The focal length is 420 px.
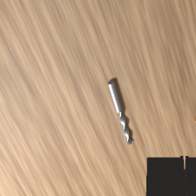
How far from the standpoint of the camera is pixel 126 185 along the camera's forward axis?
17.82 inches

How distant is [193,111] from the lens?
393 millimetres

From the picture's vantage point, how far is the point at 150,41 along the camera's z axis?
0.362m

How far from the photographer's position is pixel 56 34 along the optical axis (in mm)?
372

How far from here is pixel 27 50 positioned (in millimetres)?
385

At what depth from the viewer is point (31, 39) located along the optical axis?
37.9 cm
